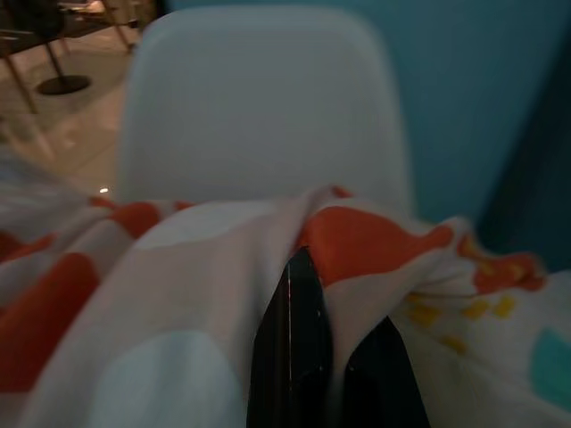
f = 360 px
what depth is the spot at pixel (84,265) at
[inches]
4.8 in
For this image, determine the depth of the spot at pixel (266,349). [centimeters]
7.0 cm
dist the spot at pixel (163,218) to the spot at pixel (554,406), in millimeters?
142 mm
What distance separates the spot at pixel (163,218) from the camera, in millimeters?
151 mm
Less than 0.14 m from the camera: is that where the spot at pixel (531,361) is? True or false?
true
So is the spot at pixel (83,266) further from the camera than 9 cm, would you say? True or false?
true
